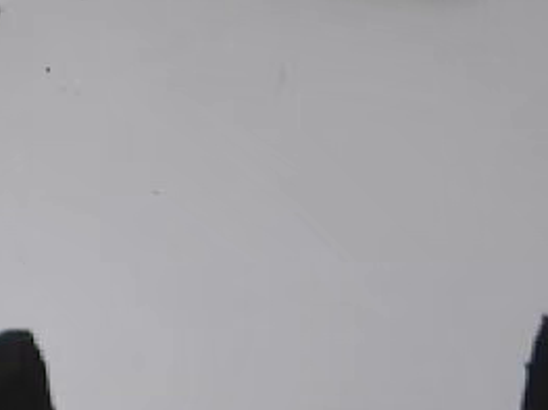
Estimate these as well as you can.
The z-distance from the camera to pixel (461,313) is 385 millimetres.
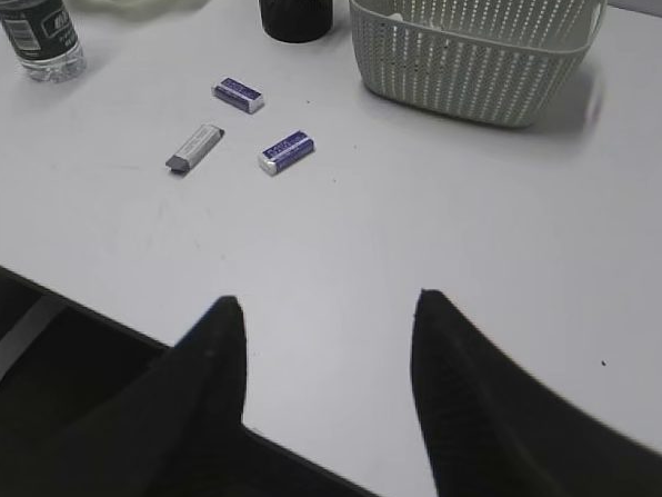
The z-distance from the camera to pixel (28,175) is 458 millimetres.
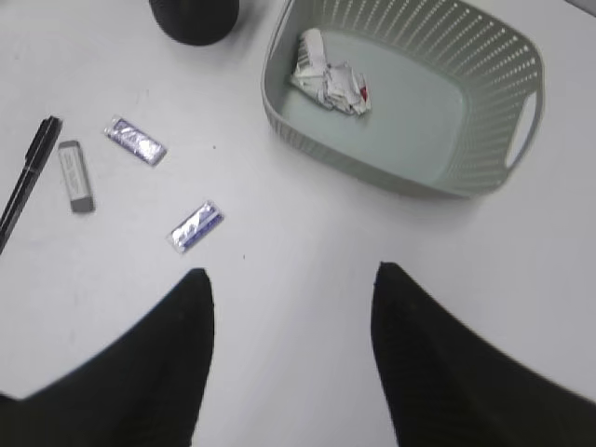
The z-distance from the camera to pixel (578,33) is 469 millimetres.
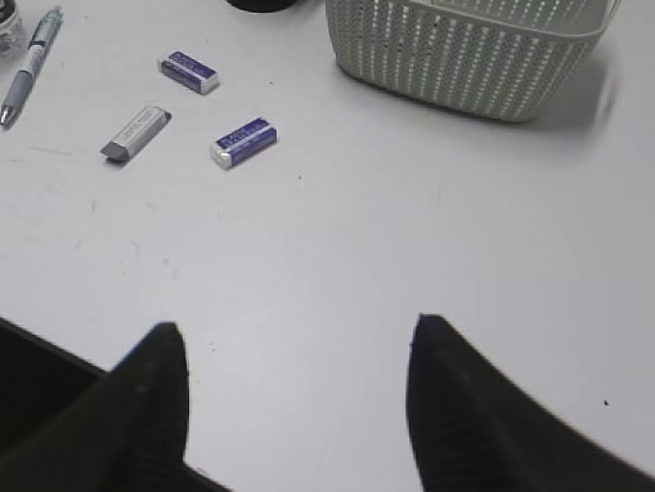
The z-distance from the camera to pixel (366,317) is 380 millimetres.
